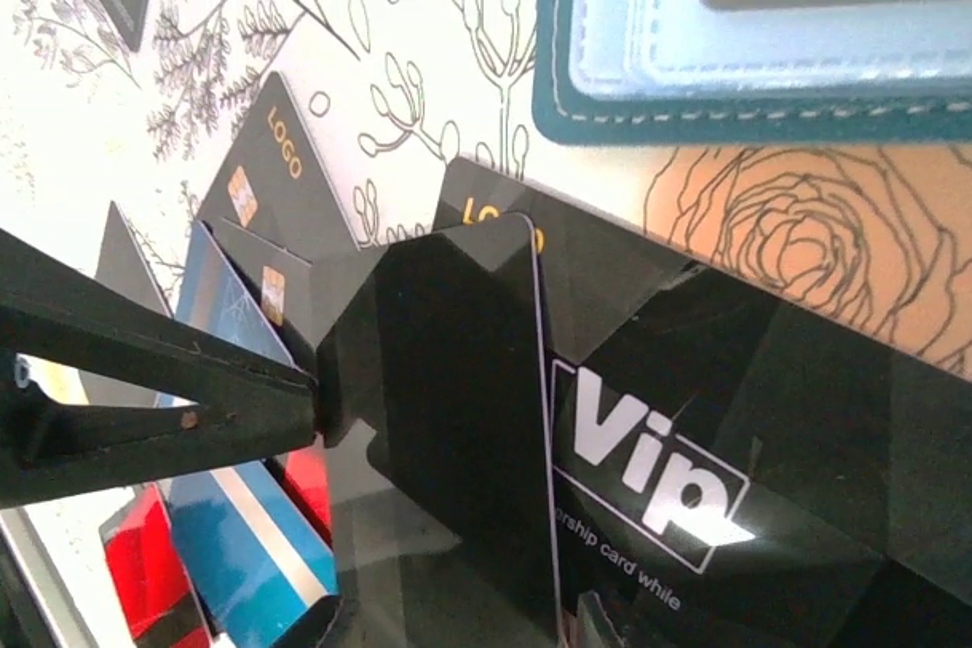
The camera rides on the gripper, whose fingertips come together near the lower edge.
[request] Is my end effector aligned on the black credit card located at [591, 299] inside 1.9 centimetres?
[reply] No.
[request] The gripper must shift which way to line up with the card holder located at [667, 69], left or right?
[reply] Right.
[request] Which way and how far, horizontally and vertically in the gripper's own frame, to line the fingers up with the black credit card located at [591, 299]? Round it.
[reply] Right 1 centimetre, up 4 centimetres.
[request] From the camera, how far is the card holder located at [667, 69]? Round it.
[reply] 6 centimetres.
